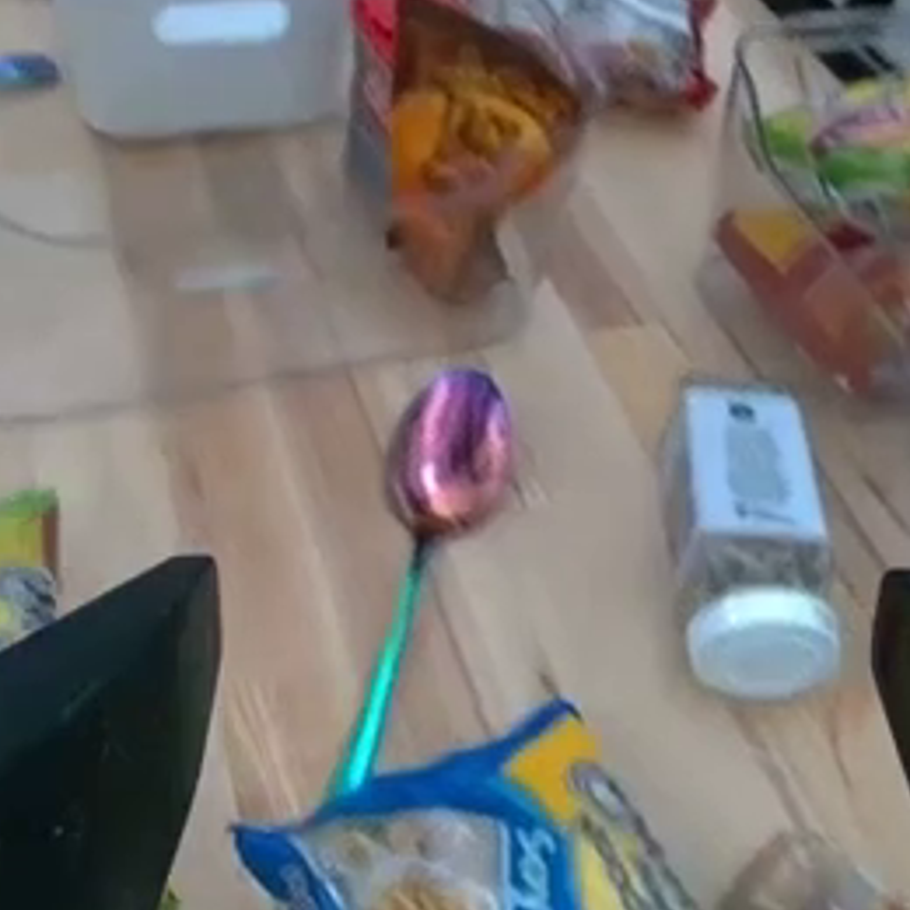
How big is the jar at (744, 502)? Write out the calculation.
Real size ≈ 10.7 cm
Edges: (731, 386), (766, 699)
Apparent size = √((766 - 731)² + (699 - 386)²) = 315 px
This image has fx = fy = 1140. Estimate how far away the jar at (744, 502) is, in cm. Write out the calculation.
Distance from the camera = focal length · real size / apparent size = 1140 · 10.7 / 315 = 38.7 cm
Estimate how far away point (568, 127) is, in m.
0.40
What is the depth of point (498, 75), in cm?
40.7
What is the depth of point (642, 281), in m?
0.50
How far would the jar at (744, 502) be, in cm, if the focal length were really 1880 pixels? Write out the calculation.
Distance from the camera = focal length · real size / apparent size = 1880 · 10.7 / 315 = 63.9 cm
